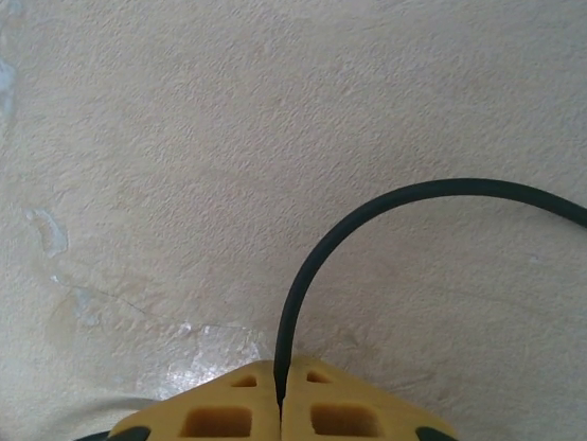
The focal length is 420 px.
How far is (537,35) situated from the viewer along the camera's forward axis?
0.268ft

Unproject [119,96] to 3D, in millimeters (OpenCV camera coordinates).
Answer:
(-43, -30, 101)

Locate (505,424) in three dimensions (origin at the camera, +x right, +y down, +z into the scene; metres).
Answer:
(0.046, 0.045, 0.091)

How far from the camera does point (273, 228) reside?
9.7 cm

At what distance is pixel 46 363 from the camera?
11.5 centimetres

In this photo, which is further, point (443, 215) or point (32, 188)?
point (32, 188)

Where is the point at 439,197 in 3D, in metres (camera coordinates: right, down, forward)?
(0.031, -0.005, 0.089)

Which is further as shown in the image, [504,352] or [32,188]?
[32,188]

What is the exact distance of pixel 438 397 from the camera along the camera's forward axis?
0.306 ft

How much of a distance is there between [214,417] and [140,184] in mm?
58

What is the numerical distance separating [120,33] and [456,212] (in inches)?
3.46

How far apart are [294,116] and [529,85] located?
0.155ft

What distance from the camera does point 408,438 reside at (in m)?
0.061

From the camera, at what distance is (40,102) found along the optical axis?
106 millimetres

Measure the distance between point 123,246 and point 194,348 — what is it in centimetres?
3.2

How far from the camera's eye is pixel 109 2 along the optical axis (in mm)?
99

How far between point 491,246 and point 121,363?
96mm

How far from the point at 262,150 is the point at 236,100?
0.50 inches

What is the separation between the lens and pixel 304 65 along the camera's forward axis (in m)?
0.091

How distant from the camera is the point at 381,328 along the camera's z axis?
0.309 feet
